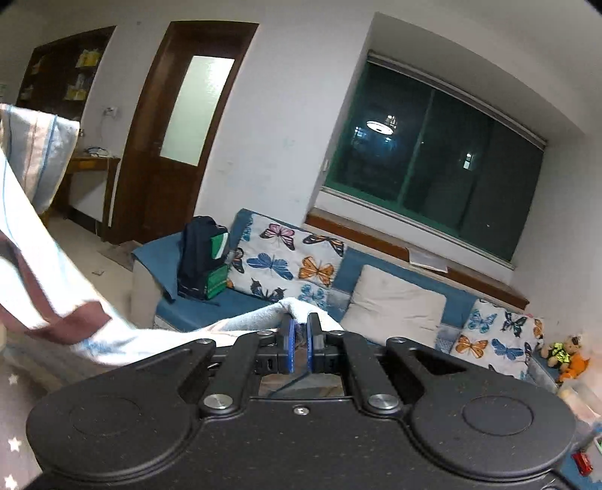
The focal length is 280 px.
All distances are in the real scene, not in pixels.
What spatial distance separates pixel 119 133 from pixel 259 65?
1.33 metres

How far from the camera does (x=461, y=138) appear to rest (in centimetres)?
213.7

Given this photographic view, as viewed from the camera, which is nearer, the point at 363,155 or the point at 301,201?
the point at 301,201

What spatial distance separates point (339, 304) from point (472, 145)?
193.5cm

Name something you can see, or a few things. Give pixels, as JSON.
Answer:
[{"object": "garment", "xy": [53, 276]}]

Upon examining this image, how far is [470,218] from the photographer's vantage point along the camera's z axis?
228.2 cm

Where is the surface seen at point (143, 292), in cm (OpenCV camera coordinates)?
(-73.1, 18.2, 114.8)

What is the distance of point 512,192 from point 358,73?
1.84 meters

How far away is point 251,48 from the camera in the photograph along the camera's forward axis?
1.58 meters

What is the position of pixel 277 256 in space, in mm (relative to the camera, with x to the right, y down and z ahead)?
(-138, 18, 1574)

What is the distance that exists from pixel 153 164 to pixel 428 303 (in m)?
2.43

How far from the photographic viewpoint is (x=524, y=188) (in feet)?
6.90

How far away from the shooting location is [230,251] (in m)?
1.60

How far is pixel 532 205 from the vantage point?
2086 millimetres

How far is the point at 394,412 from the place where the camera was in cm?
5.3

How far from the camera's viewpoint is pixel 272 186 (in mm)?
1816

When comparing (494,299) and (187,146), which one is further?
(187,146)

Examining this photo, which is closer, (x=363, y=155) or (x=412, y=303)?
(x=412, y=303)
